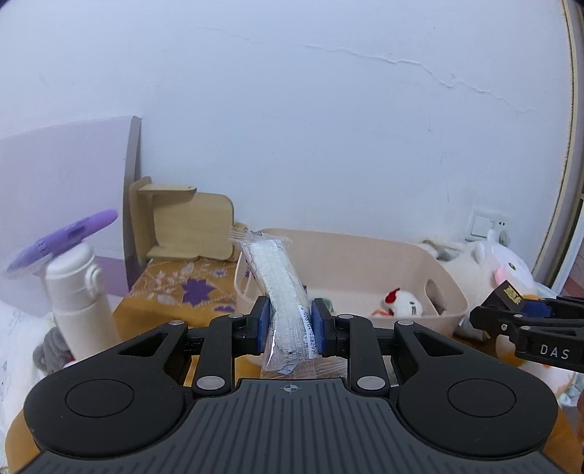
distance camera the surface at (479, 73)
Answer in a sentence.

The distance from the camera to the surface at (479, 73) is 43.0 cm.

Please tell me the depth of the surface at (307, 236) as seen from the camera. Answer in a sentence.

The picture puts the surface at (307, 236) at a depth of 45.0 cm.

Determine whether the surface at (183, 275) is located at a distance greater than 21 cm from the camera. Yes or no?

yes

Give me the direct distance from the surface at (503, 124) to the surface at (196, 144). Answer in a sentence.

The actual distance between the surface at (503, 124) and the surface at (196, 144) is close to 73.0 cm.

What is the depth value of the surface at (196, 144)? Answer in a sentence.

The distance from the camera to the surface at (196, 144) is 50.8 cm.

